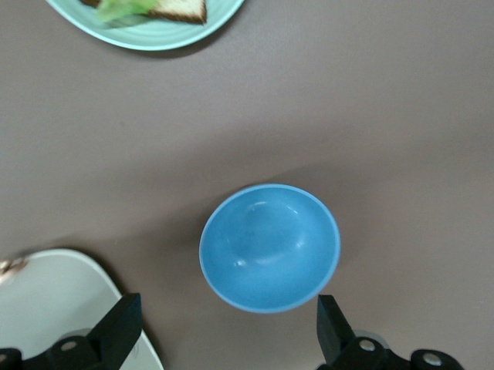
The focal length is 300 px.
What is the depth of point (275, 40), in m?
0.28
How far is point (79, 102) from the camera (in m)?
0.28
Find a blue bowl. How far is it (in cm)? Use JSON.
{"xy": [270, 244], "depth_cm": 32.4}
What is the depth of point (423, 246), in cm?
35.8
